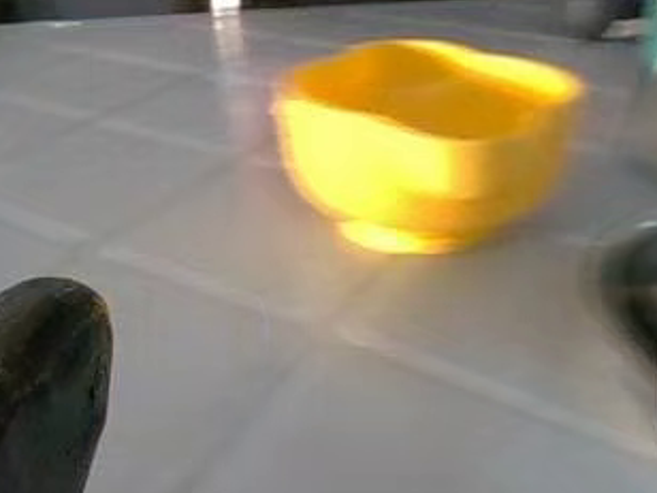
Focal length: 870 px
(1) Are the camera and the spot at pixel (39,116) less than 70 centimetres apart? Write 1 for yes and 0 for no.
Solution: 1
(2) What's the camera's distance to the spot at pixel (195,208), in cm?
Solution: 36.6 centimetres.
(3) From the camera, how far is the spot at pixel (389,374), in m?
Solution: 0.254 metres.
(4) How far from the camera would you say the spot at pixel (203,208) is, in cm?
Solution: 36.6 centimetres.
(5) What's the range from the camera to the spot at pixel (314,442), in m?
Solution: 0.225 metres.
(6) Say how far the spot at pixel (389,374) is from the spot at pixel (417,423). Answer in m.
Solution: 0.024 metres.
